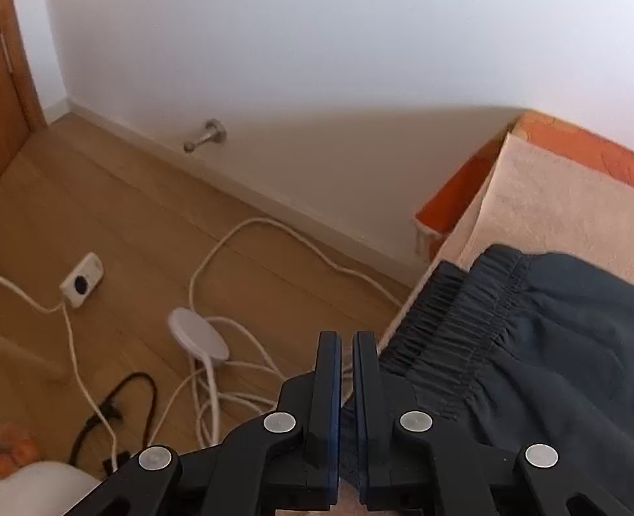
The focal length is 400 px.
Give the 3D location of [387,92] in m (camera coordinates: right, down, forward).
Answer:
(0.080, -0.194, 0.439)

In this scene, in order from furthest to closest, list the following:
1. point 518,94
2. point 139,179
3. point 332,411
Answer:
1. point 139,179
2. point 518,94
3. point 332,411

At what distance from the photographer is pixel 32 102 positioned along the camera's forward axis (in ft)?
2.919

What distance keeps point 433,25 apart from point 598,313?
0.328 metres

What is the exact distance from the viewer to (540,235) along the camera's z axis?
0.216 meters

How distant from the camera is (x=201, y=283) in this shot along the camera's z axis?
0.617 metres

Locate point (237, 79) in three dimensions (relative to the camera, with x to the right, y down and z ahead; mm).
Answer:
(-125, -269, 564)

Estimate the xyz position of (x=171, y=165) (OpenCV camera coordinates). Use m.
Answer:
(-0.317, -0.194, 0.813)

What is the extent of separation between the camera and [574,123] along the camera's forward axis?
0.326 metres

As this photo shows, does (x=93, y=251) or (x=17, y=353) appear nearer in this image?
(x=17, y=353)

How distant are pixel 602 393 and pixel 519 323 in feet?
0.174

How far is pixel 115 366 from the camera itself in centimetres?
51.8

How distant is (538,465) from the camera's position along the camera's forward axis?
2.44 inches

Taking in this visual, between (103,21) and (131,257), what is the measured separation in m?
0.517

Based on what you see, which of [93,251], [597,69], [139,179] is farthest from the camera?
[139,179]

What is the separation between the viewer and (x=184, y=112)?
695mm

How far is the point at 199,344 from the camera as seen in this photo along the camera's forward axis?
477 mm

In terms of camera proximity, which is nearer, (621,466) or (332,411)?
(332,411)

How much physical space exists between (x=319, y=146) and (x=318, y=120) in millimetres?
41

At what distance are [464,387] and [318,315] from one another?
0.451m

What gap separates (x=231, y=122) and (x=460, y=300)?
568 millimetres

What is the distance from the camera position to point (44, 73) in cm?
89.2

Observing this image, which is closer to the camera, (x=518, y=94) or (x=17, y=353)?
(x=518, y=94)
